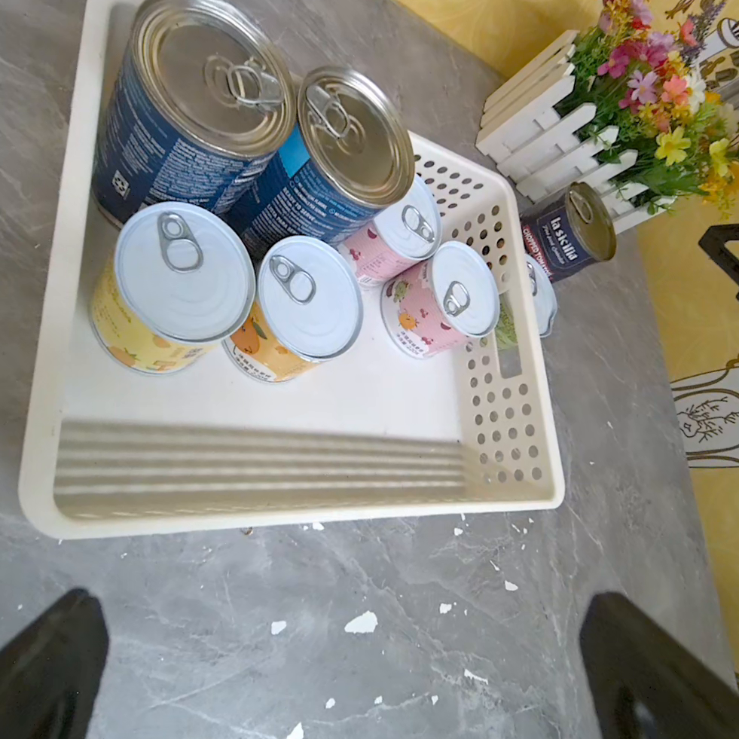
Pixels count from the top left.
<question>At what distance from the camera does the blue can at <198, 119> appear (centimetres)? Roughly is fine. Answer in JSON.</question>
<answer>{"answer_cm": 24}</answer>
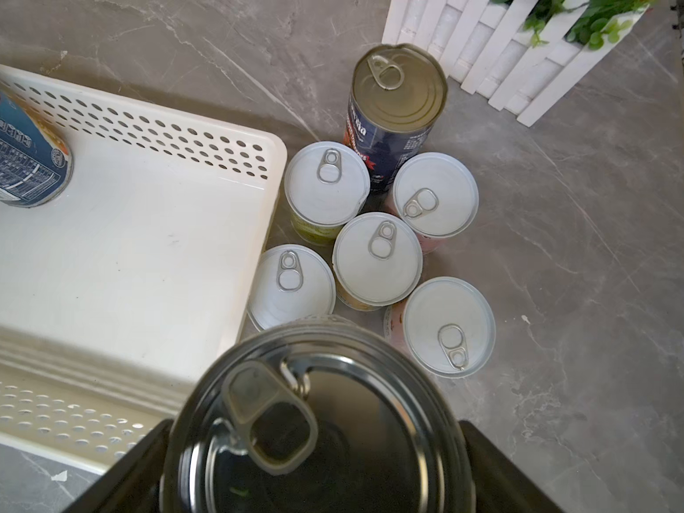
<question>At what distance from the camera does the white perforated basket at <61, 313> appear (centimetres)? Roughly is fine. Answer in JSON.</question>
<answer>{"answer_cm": 30}</answer>
